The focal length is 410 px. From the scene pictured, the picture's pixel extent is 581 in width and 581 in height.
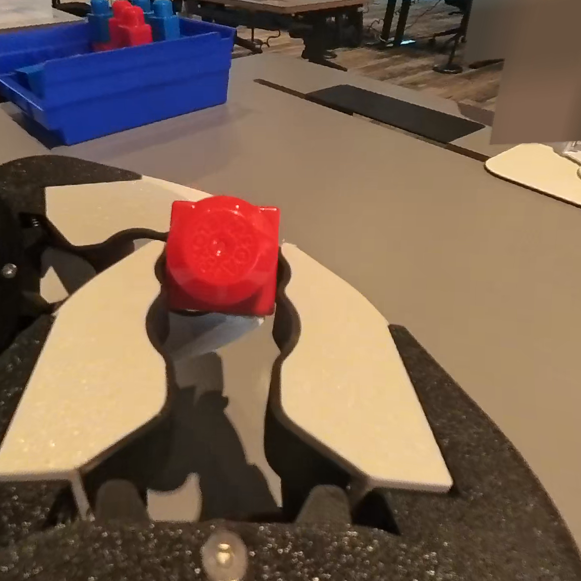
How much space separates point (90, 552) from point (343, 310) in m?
0.068

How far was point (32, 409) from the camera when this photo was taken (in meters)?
0.064

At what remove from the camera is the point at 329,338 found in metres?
0.089

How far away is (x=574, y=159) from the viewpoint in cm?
51.2

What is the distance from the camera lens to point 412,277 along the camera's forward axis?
338 mm

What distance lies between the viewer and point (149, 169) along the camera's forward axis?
0.439m

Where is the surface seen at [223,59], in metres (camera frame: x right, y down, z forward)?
(-0.102, -0.338, 0.567)

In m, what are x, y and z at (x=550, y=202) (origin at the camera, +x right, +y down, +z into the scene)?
(0.245, -0.089, 0.445)

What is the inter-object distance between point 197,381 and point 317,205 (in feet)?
0.764

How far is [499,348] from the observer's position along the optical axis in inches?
11.47

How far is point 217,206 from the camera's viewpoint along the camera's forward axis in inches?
3.73

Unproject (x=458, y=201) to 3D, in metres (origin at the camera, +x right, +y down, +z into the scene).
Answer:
(0.158, -0.090, 0.432)

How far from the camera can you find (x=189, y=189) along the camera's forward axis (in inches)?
6.57

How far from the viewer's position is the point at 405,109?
25.03 inches

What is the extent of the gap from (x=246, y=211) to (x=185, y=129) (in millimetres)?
500
